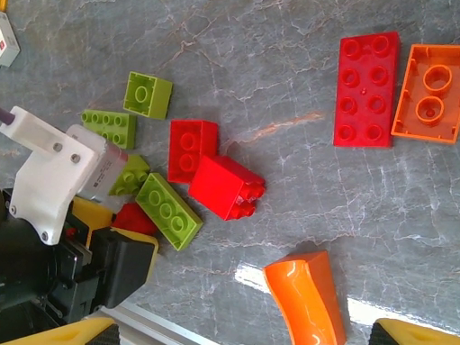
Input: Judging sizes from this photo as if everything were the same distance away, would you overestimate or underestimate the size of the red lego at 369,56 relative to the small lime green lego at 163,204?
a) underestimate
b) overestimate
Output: b
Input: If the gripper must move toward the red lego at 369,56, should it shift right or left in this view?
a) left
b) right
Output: b
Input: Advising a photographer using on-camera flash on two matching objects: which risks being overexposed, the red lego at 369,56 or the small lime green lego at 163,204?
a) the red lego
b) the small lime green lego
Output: a
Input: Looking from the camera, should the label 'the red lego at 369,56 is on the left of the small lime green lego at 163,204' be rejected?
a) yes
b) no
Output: a
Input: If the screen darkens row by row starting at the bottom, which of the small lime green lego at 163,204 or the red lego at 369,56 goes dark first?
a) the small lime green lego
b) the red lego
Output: a
